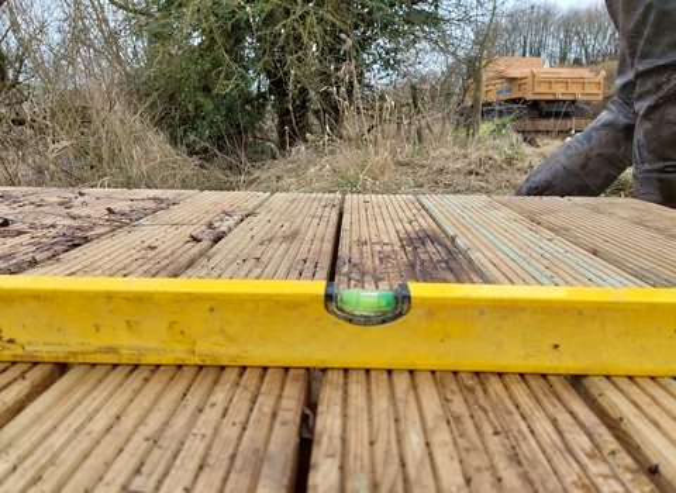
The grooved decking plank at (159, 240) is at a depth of 75.2 cm.
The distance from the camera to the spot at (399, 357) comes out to 58.9 cm.
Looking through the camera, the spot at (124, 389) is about 57.9 cm away.
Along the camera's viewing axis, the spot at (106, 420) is 56.1 cm out.
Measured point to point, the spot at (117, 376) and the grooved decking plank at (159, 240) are 21.0 cm apart.
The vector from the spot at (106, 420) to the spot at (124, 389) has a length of 3.1 cm.
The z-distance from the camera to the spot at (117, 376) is 58.7 cm.
